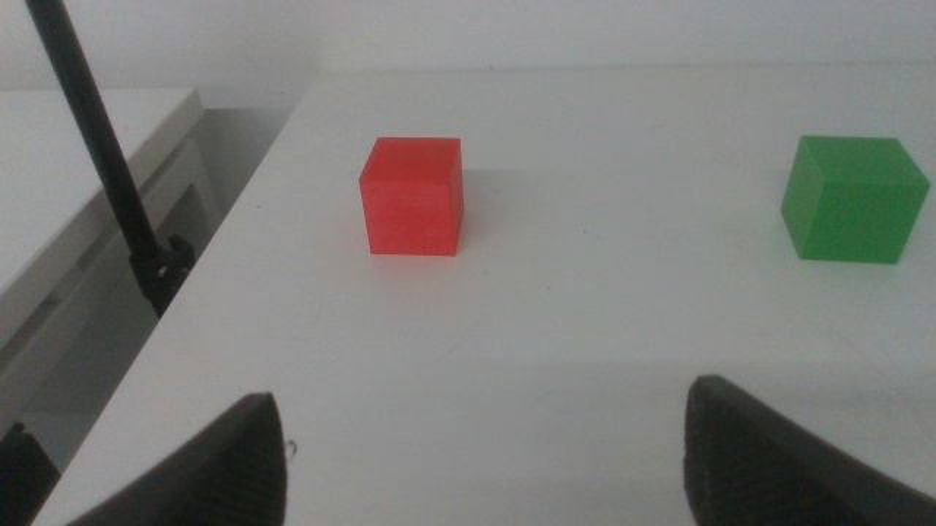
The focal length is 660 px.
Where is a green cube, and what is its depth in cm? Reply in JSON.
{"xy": [856, 197], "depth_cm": 33.7}
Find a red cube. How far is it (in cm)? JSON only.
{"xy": [413, 193], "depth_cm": 35.4}
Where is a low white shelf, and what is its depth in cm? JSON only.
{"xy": [44, 161], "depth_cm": 49.7}
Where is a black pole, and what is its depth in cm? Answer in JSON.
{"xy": [103, 162], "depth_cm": 42.9}
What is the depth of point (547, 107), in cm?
54.1
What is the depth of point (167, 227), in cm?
57.9
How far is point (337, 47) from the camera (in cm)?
60.3
